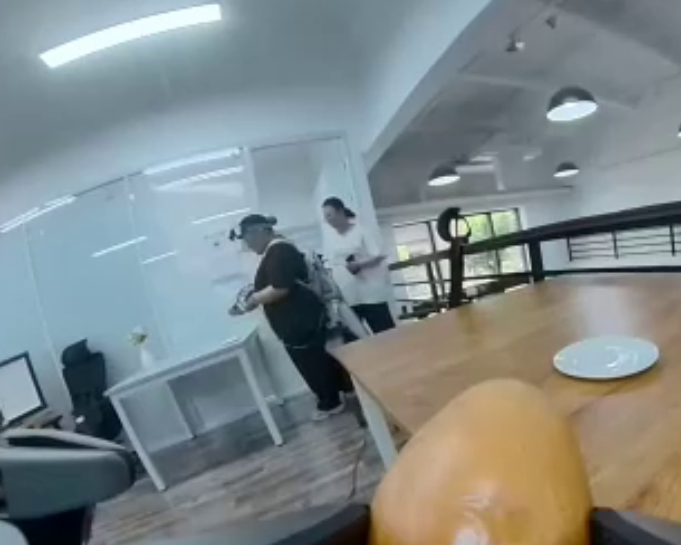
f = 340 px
Locate the plate and estimate the distance from the camera (m).

(606, 360), 0.35 metres

Could you estimate how far the spot at (391, 193) is from the camera?

5.95 metres

